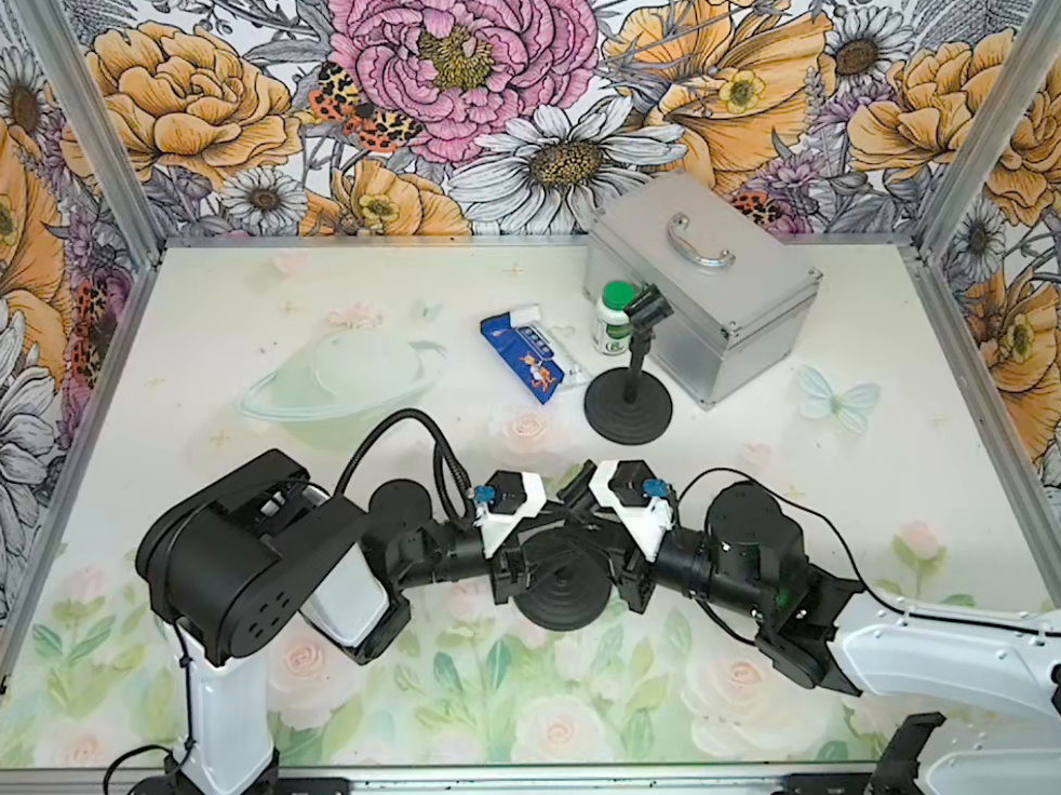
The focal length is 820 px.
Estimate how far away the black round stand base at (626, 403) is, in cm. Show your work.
True span ≈ 11.2 cm
Opposite edges: (581, 403), (670, 403)
Span in the image = 670 − 581 = 89 px
Distance from the camera = focal length × true span / span in the image = 820 × 11.2 / 89 = 103.2 cm
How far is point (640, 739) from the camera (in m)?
0.803
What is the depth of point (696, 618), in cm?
87.9
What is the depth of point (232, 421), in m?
1.047
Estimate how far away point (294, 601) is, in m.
0.538
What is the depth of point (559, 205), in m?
1.237
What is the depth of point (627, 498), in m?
0.692
